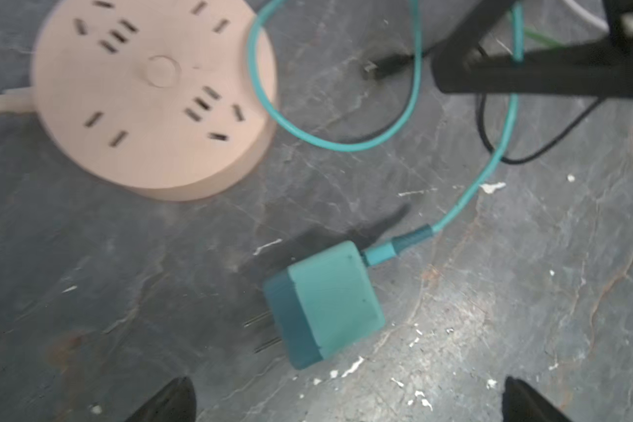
Q: How far ahead, along the approach direction, is the teal plug at (320, 295) from the gripper fingers?
(a) 3.0 centimeters
(b) 5.1 centimeters
A: (b)
Q: Relative to my gripper, is the teal plug at (320, 295) on the left or the right?
(a) right
(b) left
A: (b)
